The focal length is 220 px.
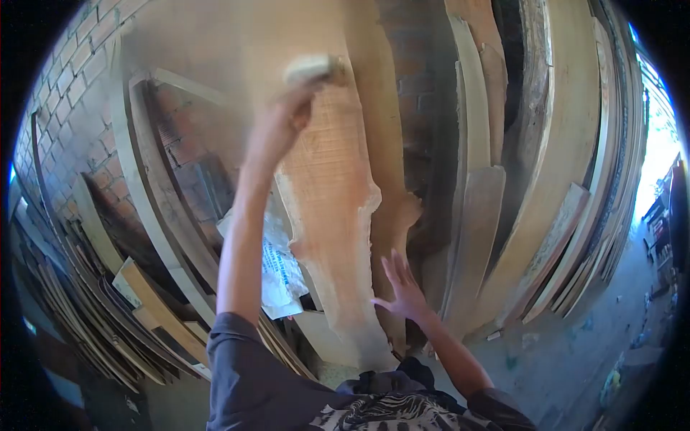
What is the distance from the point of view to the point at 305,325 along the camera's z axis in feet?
3.457

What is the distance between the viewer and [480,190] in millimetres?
538

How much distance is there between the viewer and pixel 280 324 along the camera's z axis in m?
1.245

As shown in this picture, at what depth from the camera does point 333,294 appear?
0.681m

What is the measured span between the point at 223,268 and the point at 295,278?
0.639 m

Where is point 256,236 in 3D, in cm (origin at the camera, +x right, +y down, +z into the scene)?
(-13.4, 2.5, 29.6)

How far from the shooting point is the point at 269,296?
92.2 cm

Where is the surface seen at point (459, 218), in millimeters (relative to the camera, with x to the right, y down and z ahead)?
(324, -2, 602)

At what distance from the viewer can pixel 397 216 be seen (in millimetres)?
590

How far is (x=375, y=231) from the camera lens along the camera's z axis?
22.71 inches

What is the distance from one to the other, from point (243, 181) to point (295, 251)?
1.041 feet

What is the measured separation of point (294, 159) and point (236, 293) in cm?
29.0

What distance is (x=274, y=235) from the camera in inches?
33.63

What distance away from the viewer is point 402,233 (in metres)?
0.630

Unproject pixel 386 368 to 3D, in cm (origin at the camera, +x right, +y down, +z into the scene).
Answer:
(23.1, 95.1, 115.8)

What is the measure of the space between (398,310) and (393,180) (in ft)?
1.055

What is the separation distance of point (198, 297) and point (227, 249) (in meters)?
0.684

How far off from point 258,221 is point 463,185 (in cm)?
51.7
